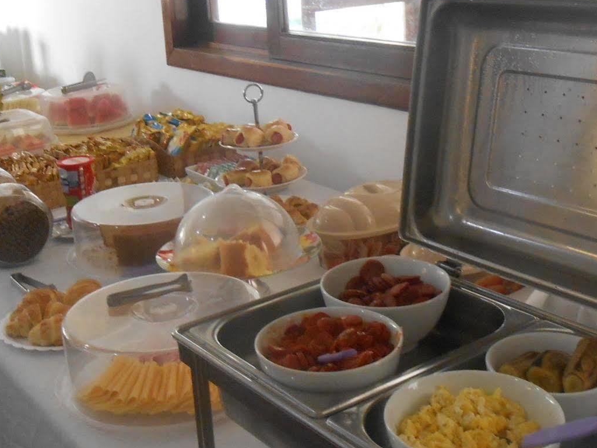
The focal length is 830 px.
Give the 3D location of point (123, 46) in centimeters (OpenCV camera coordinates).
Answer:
(-51, -52, 244)

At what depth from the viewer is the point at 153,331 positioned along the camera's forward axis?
968 mm

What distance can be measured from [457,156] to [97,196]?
2.42 feet

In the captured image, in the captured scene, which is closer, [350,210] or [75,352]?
[75,352]

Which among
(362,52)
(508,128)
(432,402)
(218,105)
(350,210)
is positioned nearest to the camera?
(432,402)

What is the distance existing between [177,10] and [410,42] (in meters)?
0.78

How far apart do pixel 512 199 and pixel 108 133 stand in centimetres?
156

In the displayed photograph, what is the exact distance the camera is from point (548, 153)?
80cm

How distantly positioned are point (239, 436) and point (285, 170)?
788 mm

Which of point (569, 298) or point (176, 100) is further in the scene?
point (176, 100)

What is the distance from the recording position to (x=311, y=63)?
1.78 meters

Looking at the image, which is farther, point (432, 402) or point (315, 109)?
point (315, 109)

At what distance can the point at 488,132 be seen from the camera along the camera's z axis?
846 mm

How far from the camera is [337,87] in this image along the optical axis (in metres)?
1.65

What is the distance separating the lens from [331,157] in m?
1.74

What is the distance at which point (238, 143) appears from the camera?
1.65 meters

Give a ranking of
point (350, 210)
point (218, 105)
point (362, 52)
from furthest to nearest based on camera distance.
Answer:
point (218, 105) > point (362, 52) > point (350, 210)

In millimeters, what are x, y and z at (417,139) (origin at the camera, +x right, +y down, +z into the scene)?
(125, -88, 869)

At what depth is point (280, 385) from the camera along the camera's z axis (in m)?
0.65

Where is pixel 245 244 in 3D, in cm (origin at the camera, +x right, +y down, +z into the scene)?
(-7, 3, 114)

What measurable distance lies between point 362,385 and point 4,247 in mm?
828

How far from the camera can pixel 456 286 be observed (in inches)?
32.5

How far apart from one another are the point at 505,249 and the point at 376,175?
2.68 ft
